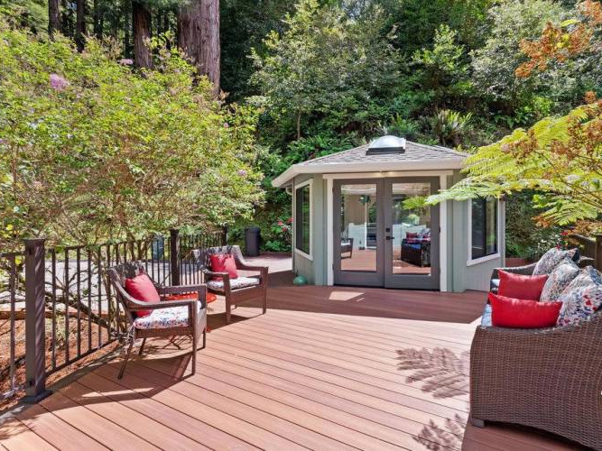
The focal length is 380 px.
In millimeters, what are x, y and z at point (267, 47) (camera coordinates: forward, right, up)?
(14728, -1266, 6870)

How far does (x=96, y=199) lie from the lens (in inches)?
154

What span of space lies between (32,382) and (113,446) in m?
1.04

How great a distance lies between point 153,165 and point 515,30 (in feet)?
42.6

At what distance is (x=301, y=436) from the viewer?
227 cm

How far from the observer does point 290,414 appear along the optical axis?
8.25 ft

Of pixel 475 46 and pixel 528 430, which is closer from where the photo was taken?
pixel 528 430

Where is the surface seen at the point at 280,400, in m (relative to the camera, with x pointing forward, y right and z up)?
(2.71, -0.14, -1.24)

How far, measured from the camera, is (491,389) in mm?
2273

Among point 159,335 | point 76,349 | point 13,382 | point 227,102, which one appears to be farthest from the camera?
point 227,102

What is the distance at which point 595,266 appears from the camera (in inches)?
137

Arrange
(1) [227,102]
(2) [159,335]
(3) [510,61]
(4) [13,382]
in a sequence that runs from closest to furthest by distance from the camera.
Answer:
(4) [13,382], (2) [159,335], (3) [510,61], (1) [227,102]

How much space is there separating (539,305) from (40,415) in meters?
3.31

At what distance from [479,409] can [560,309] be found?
79 centimetres

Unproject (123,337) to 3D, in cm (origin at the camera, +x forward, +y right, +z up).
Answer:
(411, -186, -118)

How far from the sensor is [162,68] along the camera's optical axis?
5.13m

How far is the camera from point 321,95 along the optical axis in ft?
43.1

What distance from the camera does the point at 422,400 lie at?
2.64 metres

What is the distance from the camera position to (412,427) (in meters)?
2.32

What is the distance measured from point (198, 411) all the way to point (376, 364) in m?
1.52

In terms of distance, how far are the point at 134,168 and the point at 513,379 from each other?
3.44m

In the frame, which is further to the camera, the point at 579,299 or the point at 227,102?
the point at 227,102

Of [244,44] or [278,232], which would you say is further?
[244,44]
